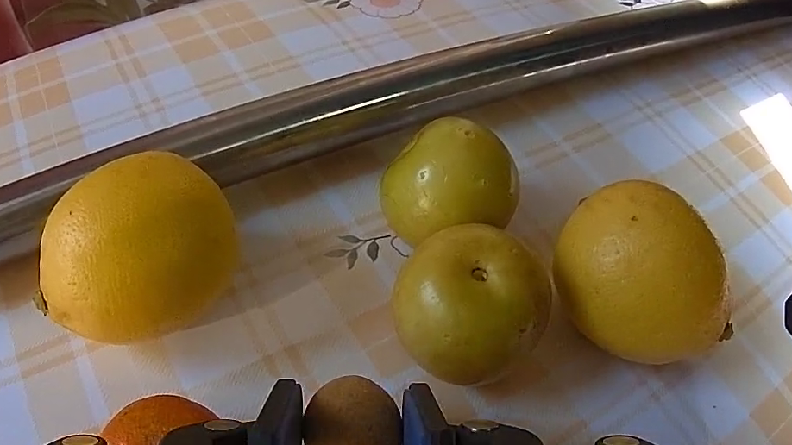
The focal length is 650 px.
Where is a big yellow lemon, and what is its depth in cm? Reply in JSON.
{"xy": [136, 249], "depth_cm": 17.0}
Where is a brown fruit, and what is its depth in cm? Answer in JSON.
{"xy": [352, 429], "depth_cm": 13.7}
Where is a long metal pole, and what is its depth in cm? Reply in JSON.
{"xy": [285, 128], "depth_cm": 23.1}
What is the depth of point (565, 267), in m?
0.190
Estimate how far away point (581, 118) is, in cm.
28.0
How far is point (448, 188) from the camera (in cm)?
20.1
